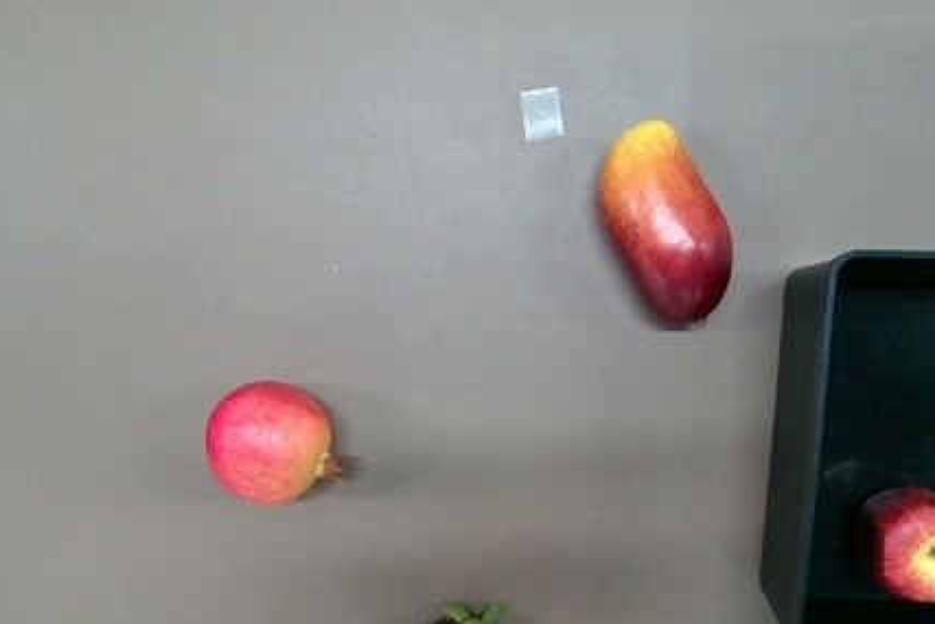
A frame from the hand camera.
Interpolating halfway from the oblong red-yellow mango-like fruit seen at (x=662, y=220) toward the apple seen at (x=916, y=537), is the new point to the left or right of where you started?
Right
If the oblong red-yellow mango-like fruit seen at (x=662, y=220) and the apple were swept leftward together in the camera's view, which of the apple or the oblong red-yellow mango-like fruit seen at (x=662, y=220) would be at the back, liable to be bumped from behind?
The apple
